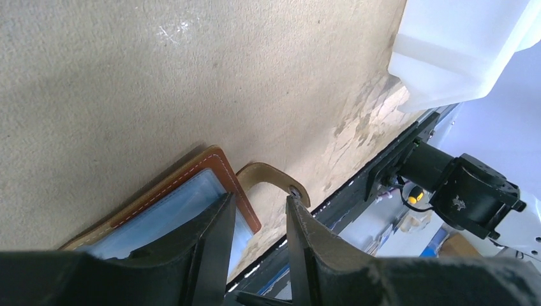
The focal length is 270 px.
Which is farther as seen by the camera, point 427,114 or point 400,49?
point 427,114

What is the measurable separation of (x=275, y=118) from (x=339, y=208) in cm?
22.4

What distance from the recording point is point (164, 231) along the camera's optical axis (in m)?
0.13

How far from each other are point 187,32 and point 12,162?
7.1 centimetres

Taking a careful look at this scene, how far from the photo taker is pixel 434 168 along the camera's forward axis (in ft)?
1.28

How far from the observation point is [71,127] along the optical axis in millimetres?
92

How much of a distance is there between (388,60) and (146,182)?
0.715 ft

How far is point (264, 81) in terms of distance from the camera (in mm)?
145

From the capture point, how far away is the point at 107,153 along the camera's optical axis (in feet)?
0.34

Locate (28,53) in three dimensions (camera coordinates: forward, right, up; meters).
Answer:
(0.075, -0.068, 0.028)

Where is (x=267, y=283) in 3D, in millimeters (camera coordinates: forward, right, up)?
(306, -8, -144)

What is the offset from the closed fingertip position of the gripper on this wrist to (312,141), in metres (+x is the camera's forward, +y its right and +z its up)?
(0.070, 0.038, 0.035)

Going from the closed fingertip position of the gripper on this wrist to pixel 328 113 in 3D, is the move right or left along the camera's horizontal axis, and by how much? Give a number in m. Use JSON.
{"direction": "right", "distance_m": 0.049}

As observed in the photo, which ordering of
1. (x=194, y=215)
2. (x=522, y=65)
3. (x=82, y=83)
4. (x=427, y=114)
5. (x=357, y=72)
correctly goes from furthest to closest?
(x=522, y=65)
(x=427, y=114)
(x=357, y=72)
(x=194, y=215)
(x=82, y=83)

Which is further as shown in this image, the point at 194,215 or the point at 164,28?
the point at 194,215

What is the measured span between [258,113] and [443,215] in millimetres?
342

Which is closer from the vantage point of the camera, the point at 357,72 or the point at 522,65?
the point at 357,72

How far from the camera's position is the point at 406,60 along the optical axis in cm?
22.4

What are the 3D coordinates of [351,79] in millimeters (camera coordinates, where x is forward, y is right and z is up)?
(210, 59, 58)

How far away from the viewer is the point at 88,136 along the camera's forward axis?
0.10 metres

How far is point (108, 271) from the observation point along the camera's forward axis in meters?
0.04

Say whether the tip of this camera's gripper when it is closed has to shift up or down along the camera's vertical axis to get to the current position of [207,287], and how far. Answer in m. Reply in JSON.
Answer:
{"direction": "down", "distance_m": 0.017}

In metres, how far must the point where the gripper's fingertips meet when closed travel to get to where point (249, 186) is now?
0.04

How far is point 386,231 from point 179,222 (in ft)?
2.56

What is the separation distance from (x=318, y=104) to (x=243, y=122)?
0.07m

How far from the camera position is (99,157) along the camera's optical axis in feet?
0.34

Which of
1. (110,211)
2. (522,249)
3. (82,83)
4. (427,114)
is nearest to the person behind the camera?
(82,83)
